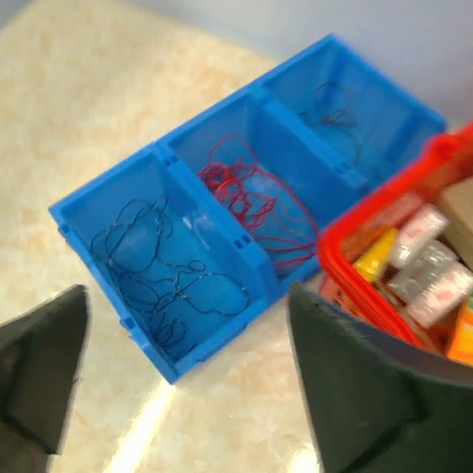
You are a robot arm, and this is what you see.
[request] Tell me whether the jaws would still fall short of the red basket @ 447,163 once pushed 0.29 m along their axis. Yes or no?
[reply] no
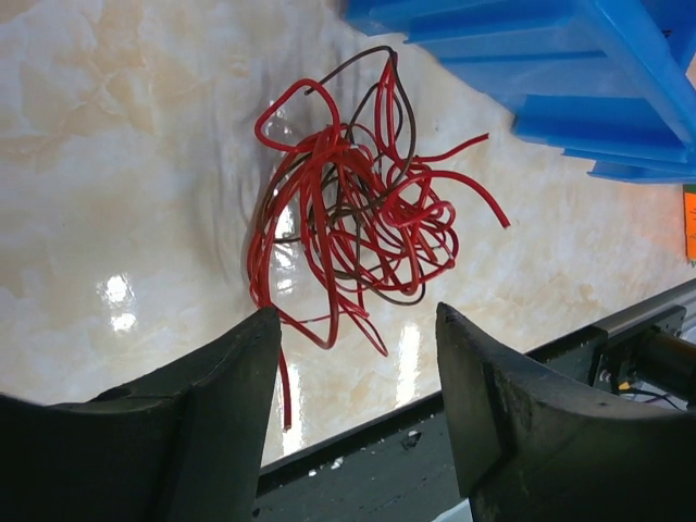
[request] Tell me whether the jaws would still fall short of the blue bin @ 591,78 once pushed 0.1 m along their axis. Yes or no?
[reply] no
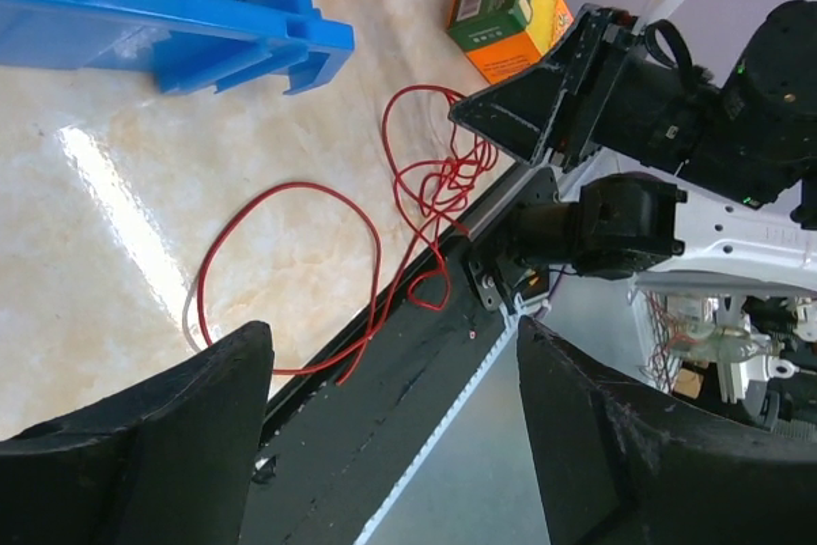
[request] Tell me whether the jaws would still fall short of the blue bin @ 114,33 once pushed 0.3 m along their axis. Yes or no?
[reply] no
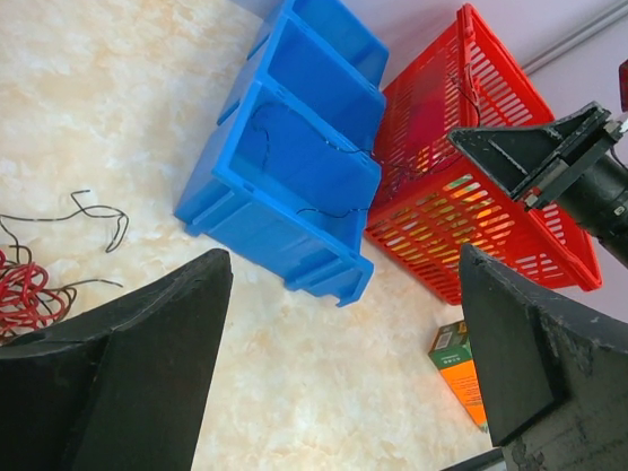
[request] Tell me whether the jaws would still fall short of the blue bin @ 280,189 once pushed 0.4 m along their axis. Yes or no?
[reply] no
